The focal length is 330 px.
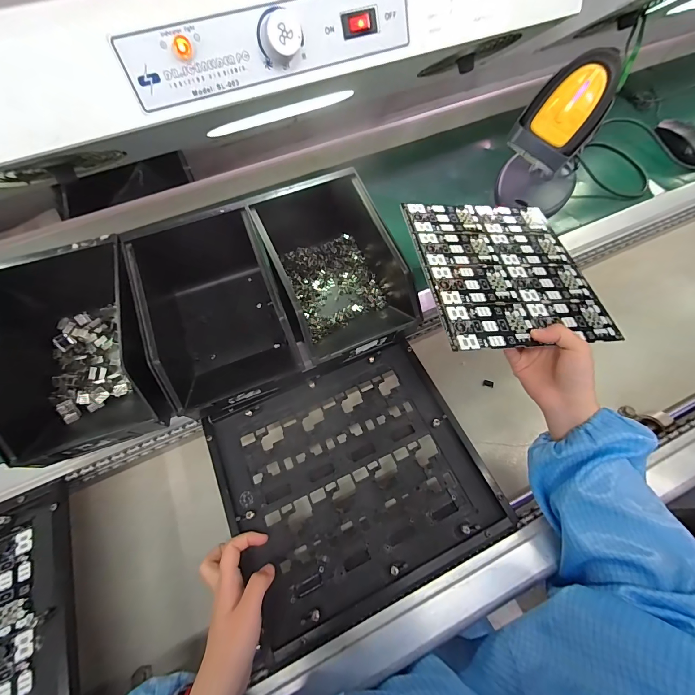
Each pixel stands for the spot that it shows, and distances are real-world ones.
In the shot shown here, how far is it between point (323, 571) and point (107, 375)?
1.231ft

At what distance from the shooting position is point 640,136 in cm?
66.3

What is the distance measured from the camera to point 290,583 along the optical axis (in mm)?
355

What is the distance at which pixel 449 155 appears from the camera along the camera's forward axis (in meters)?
0.64

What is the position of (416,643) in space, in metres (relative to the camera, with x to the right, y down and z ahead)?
(0.068, 0.291, 0.321)

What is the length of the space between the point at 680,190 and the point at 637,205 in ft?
0.33

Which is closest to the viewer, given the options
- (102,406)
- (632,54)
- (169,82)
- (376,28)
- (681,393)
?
(169,82)

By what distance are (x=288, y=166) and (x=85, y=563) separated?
67.8 cm

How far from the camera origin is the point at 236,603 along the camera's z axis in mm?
298

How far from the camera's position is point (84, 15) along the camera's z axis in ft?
0.75

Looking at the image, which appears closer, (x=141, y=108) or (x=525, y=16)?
(x=141, y=108)

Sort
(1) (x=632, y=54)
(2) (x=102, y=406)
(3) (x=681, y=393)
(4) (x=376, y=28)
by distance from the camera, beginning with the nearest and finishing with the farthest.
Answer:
(4) (x=376, y=28) → (2) (x=102, y=406) → (1) (x=632, y=54) → (3) (x=681, y=393)

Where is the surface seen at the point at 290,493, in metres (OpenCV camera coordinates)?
(-0.069, 0.177, 0.395)

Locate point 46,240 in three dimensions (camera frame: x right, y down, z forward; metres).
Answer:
(-0.450, -0.160, 0.488)

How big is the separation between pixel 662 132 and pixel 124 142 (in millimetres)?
963

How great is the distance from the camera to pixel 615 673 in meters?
0.24

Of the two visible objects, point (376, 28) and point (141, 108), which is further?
point (376, 28)

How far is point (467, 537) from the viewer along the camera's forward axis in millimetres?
364

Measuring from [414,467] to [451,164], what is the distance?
555 mm

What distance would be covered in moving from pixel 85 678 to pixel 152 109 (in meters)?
0.62

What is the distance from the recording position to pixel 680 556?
0.31m

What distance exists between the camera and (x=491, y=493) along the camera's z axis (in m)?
0.38
